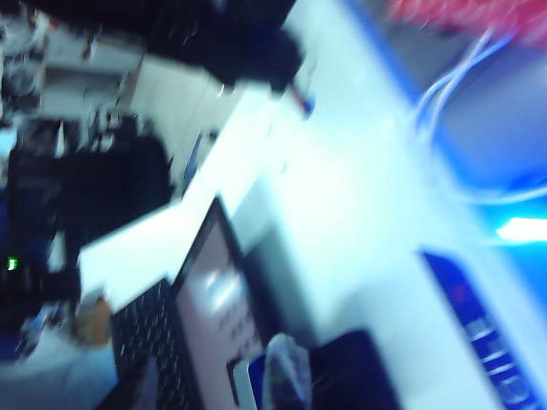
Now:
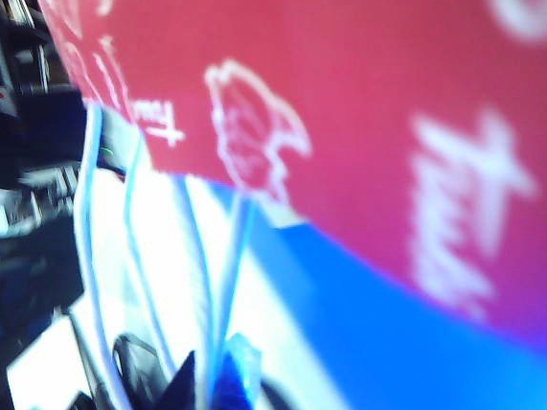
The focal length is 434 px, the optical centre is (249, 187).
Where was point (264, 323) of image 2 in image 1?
[447, 217]
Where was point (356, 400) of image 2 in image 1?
[524, 268]
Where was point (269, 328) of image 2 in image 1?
[451, 220]
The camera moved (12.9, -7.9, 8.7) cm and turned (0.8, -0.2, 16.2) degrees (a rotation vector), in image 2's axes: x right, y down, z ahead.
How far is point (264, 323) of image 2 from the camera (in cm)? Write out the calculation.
Match in image 1: (447, 217)
Lens distortion: small
Corrected for the turn = (447, 217) rotated by (-0.8, 0.2, -16.2) degrees = (450, 166)
Parallax in x = 450 - 264 = 186 px
Pixels from centre = 450 - 249 = 201 px
Depth = (focal length × move right - pixels from centre × move ahead) / parallax = (434 × 12.9 - 201 × 8.7) / 186 = (5598.6 - 1748.7) / 186 = 3849.9 / 186 = 20.7 cm
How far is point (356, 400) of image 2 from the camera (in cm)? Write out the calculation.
Match in image 1: (524, 268)
Lens distortion: small
Corrected for the turn = (524, 268) rotated by (-0.8, 0.2, -16.2) degrees = (539, 194)
Parallax in y = 194 - 400 = -206 px
Pixels from centre = 194 - 187 = 7 px
Depth = (focal length × move down - pixels from centre × move ahead) / parallax = (434 × (-7.9) - 7 × 8.7) / (-206) = (-3428.6 - 60.9) / (-206) = -3489.5 / (-206) = 16.9 cm
